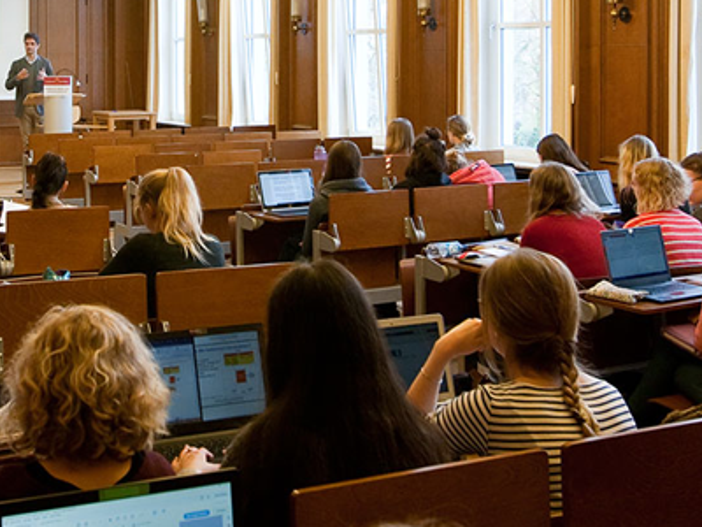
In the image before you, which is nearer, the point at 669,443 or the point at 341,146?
the point at 669,443

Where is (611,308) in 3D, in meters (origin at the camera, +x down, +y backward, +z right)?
(0.16, -4.70, 0.92)

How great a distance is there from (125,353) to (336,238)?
4.29 metres

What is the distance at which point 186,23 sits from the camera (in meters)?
16.4

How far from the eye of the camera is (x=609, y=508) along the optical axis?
2244 mm

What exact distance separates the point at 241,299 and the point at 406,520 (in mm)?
2113

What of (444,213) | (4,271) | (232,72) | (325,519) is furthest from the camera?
(232,72)

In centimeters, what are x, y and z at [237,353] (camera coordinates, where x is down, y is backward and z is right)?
(21, -305, -26)

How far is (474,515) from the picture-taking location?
2.09 m

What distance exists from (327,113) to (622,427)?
1072cm

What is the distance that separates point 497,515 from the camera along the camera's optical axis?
2121mm

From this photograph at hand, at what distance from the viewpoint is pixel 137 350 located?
2122 millimetres

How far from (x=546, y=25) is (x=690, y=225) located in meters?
5.51

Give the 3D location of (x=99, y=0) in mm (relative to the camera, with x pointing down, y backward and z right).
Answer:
(-3539, -17550, -3393)

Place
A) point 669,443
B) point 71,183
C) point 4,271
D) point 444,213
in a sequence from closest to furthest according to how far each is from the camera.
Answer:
point 669,443
point 4,271
point 444,213
point 71,183

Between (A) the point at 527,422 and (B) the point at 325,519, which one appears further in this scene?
(A) the point at 527,422

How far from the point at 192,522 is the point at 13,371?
49 cm

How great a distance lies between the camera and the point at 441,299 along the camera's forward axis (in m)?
5.92

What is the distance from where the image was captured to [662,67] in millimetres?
8816

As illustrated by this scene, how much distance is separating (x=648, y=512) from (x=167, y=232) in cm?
250

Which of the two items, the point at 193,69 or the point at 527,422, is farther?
the point at 193,69

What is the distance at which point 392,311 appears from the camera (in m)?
7.29

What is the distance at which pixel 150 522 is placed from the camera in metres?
1.78
